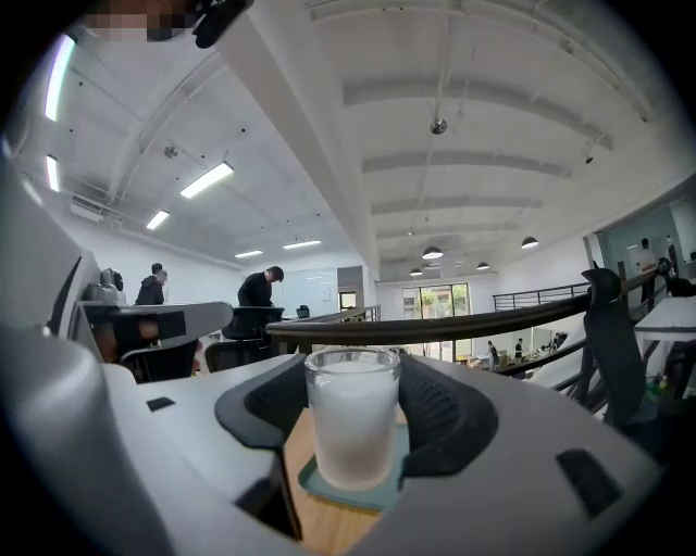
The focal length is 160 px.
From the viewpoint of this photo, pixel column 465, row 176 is 3.1 m away.
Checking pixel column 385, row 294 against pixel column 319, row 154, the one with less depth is pixel column 319, row 154.
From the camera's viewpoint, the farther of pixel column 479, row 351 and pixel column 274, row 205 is pixel column 479, row 351.
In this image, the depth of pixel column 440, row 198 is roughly 4.0 m.
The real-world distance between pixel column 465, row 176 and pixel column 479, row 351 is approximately 7.8 m.
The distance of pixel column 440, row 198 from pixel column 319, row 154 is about 4.2 m.
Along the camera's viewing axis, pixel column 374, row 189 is 3.7 m out.
